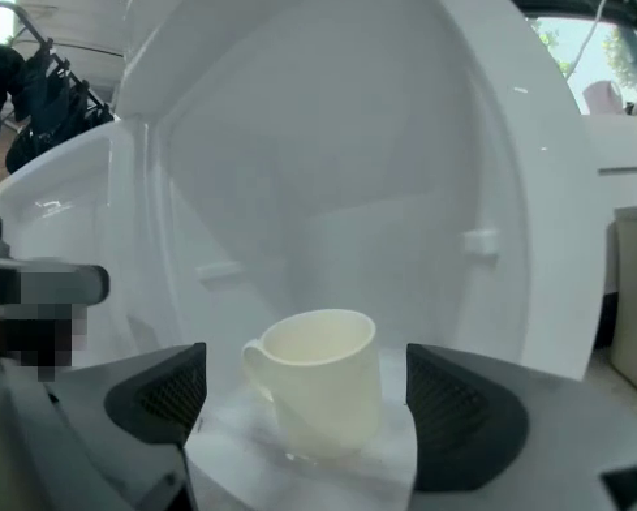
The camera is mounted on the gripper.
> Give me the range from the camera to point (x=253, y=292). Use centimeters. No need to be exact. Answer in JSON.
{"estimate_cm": 23}
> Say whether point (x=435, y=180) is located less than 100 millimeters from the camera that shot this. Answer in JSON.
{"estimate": false}
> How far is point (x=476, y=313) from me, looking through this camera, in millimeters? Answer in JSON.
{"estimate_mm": 196}
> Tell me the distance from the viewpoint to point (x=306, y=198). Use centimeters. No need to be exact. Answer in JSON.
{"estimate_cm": 26}
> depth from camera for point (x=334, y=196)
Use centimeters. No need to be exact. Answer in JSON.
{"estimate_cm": 25}
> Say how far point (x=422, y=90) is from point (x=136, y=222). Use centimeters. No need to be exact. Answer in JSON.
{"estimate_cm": 33}
